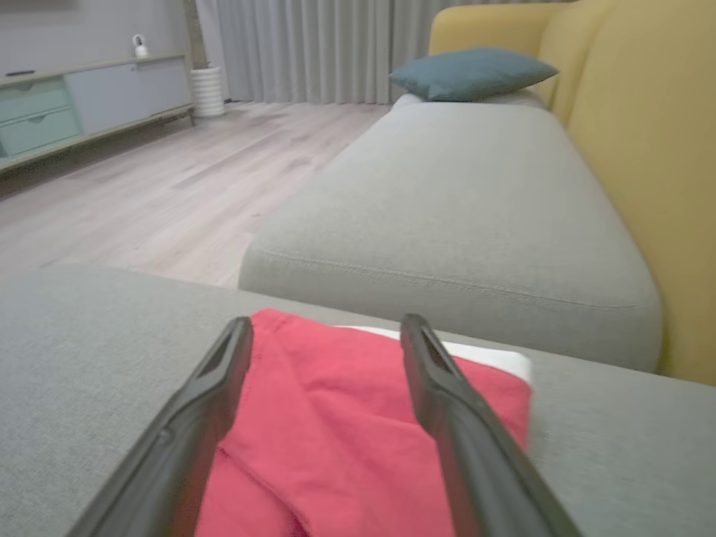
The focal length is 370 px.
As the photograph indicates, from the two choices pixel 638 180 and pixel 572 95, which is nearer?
pixel 638 180

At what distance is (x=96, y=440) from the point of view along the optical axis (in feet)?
0.69

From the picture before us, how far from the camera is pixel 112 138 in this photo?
259.8cm

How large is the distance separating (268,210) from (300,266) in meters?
1.04

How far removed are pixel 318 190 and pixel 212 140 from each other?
2179mm

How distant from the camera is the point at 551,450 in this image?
0.719 ft

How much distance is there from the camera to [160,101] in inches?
99.30

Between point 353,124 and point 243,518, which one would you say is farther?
point 353,124

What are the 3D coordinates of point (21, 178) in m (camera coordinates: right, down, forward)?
(-1.885, -0.515, 1.891)

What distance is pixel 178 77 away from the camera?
8.681ft

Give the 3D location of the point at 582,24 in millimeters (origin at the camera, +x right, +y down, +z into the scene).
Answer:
(723, -785, 1283)

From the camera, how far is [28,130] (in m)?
1.70

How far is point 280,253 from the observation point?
0.52 m

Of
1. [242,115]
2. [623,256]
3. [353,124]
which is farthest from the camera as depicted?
[242,115]

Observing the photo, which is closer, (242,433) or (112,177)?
(242,433)

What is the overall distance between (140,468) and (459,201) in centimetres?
56.5

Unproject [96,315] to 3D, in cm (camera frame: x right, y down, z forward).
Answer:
(-25.6, 4.6, 33.4)

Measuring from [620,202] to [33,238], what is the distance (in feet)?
5.92

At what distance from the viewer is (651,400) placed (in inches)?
10.40

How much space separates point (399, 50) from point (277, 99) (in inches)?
49.48

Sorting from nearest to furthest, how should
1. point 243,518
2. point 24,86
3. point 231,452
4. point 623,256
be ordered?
point 243,518, point 231,452, point 623,256, point 24,86

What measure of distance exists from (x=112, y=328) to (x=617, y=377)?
42.7 centimetres

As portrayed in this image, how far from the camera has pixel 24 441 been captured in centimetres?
20.9
